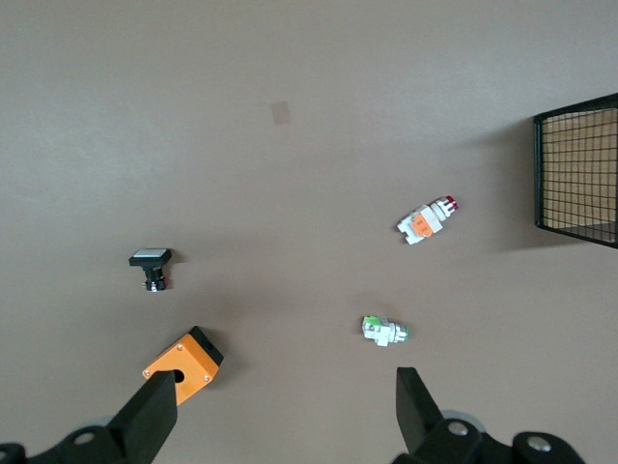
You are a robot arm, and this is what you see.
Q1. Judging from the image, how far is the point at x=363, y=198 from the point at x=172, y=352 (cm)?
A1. 34.4 cm

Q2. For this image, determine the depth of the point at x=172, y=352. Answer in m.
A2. 0.518 m

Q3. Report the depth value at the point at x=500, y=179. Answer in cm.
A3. 52.5 cm

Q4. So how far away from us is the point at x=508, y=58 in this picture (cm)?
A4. 49.6 cm

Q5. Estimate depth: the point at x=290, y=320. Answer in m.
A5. 0.574 m

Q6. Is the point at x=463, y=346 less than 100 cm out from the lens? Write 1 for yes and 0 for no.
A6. 1

